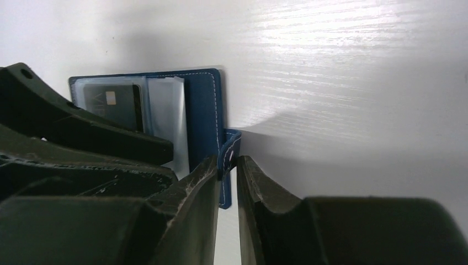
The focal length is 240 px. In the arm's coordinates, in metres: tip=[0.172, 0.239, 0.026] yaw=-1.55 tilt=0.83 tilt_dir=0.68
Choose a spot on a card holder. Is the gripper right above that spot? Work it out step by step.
Card holder: at (212, 140)
Going straight down, the gripper lands at: (228, 160)
Gap right in the picture ≈ -0.023 m
Gap up in the picture ≈ 0.006 m
Picture right, in the arm's axes = (cos(yaw), sin(yaw)) = (cos(-1.55), sin(-1.55)) = (0.021, -1.000)
Picture up, in the arm's axes = (-sin(yaw), cos(yaw)) = (1.000, 0.021)
Move = gap right * picture right + gap up * picture up = -0.023 * (0.021, -1.000) + 0.006 * (1.000, 0.021) = (0.006, 0.023) m
New position = tip + move = (0.172, 0.239) + (0.006, 0.023) = (0.178, 0.262) m
Length of the move = sqrt(0.006^2 + 0.023^2) = 0.024 m
Lined up (within 0.02 m)? 0.024 >= 0.02, so no
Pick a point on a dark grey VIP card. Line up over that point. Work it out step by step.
Dark grey VIP card: at (112, 100)
Going straight down, the gripper lands at: (228, 160)
Gap right in the picture ≈ -0.118 m
Gap up in the picture ≈ 0.028 m
Picture right, in the arm's axes = (cos(yaw), sin(yaw)) = (cos(-1.55), sin(-1.55)) = (0.021, -1.000)
Picture up, in the arm's axes = (-sin(yaw), cos(yaw)) = (1.000, 0.021)
Move = gap right * picture right + gap up * picture up = -0.118 * (0.021, -1.000) + 0.028 * (1.000, 0.021) = (0.026, 0.119) m
New position = tip + move = (0.172, 0.239) + (0.026, 0.119) = (0.198, 0.358) m
Length of the move = sqrt(0.026^2 + 0.119^2) = 0.122 m
Lined up already (within 0.02 m)? 0.122 >= 0.02, so no
